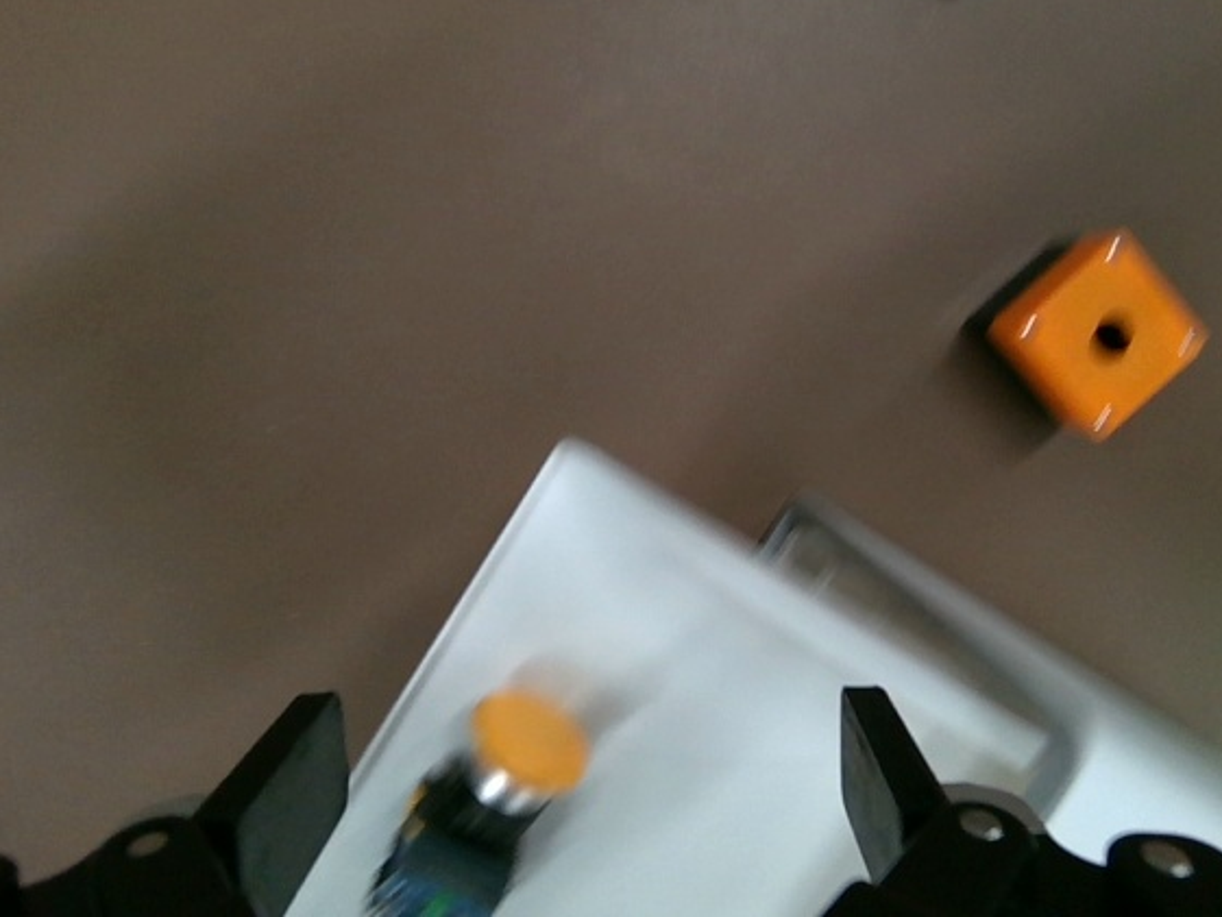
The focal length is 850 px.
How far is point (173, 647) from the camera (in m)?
0.486
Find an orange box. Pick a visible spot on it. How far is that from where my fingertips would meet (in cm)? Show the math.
Where the fingertips would meet: at (594, 704), depth ≈ 16.4 cm
Orange box: at (1096, 334), depth ≈ 44.2 cm
Forward = object depth - fingertip depth = 44.2 - 16.4 = 27.8 cm
Right of the fingertips ≈ 24.6 cm
Down from the fingertips ≈ -9.3 cm
Straight-line distance = sqrt(forward^2 + right^2 + down^2) = sqrt(27.8^2 + 24.6^2 + (-9.3)^2) = 38.3 cm
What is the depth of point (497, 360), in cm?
47.5
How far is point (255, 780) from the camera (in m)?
0.119
